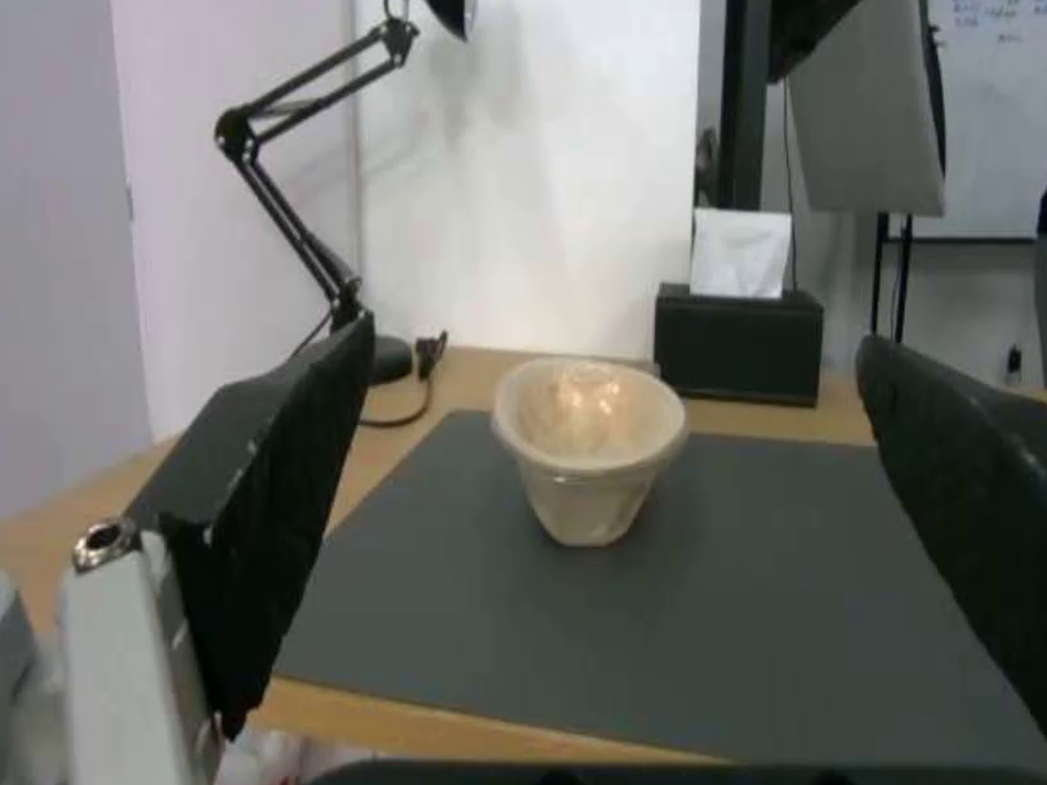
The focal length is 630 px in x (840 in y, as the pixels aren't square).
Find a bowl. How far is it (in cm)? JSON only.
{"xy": [589, 428], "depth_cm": 56.4}
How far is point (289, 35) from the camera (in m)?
0.961
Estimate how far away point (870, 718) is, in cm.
32.6
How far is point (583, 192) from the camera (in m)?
0.932
